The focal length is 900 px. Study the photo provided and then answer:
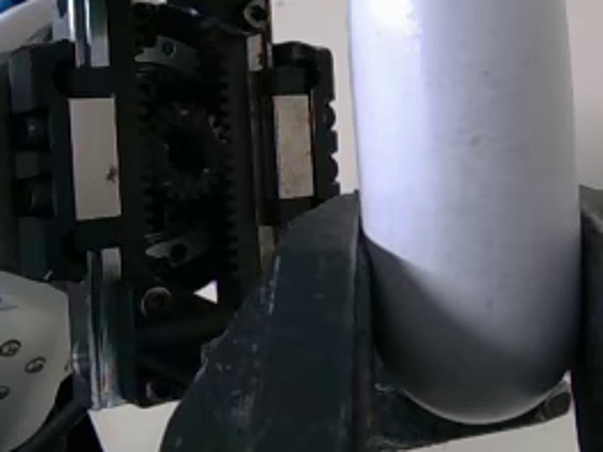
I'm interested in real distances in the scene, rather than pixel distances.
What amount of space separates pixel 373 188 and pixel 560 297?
20 mm

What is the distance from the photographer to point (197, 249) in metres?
0.160

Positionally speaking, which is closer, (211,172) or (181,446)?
(181,446)

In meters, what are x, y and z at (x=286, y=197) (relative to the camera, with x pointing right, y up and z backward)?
(-0.002, 0.005, -0.164)

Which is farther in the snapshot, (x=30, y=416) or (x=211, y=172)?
(x=30, y=416)

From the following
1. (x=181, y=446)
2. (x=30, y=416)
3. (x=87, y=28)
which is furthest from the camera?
(x=30, y=416)

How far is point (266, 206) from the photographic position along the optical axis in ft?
0.541

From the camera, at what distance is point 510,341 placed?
7.8 centimetres

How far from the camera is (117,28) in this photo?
0.484ft

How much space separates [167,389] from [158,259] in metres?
0.022

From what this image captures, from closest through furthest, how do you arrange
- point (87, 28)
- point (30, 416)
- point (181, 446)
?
point (181, 446) < point (87, 28) < point (30, 416)

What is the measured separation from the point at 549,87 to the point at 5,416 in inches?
9.10

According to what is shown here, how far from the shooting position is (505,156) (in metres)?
0.077

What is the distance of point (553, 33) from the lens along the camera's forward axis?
3.14 inches

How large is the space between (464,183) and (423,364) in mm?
17

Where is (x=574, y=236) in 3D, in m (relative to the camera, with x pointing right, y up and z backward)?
(0.025, -0.001, -0.081)

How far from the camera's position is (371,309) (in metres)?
0.084

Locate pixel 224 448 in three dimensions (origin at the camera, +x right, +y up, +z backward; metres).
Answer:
(-0.005, -0.015, -0.064)

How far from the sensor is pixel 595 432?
0.078 m

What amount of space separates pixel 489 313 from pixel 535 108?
19 millimetres

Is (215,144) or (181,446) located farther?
(215,144)

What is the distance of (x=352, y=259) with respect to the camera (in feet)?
0.258

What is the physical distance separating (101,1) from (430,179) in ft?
0.289
